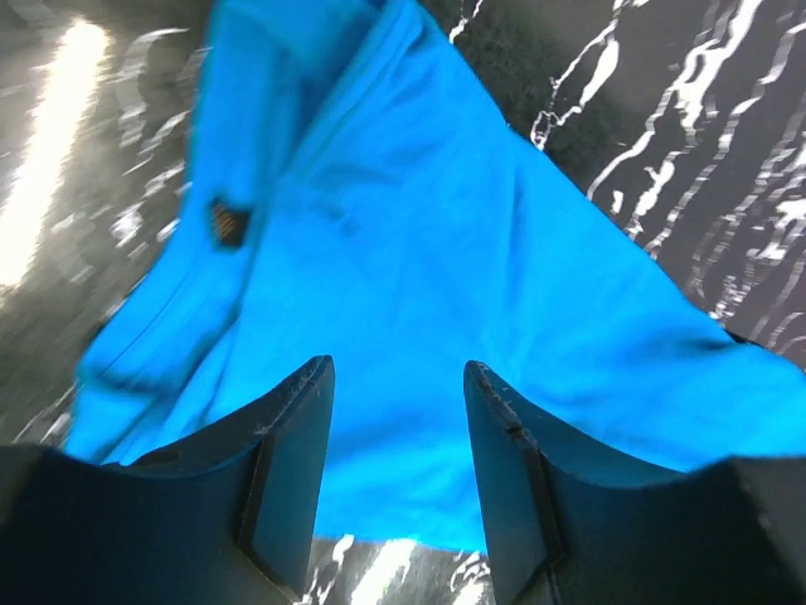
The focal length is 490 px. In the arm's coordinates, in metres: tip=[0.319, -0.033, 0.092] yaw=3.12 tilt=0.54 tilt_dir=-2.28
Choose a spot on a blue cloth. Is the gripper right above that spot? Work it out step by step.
Blue cloth: at (418, 245)
Where the gripper would land: (342, 283)
Error right in the image ≈ 0.034 m
Error up in the image ≈ 0.015 m
Image right, in the arm's axes = (cos(yaw), sin(yaw)) = (cos(3.12), sin(3.12)) = (-1.000, 0.022)
Image up, in the arm's axes = (-sin(yaw), cos(yaw)) = (-0.022, -1.000)
Move = error right × image right + error up × image up = 0.034 × (-1.000, 0.022) + 0.015 × (-0.022, -1.000) = (-0.034, -0.014) m
New position = tip + move = (0.319, -0.033) + (-0.034, -0.014) = (0.285, -0.047) m
Length of the move = √((-0.034)² + (-0.014)²) = 0.037 m
Lined up (within 0.02 m)? 0.037 ≥ 0.02, so no
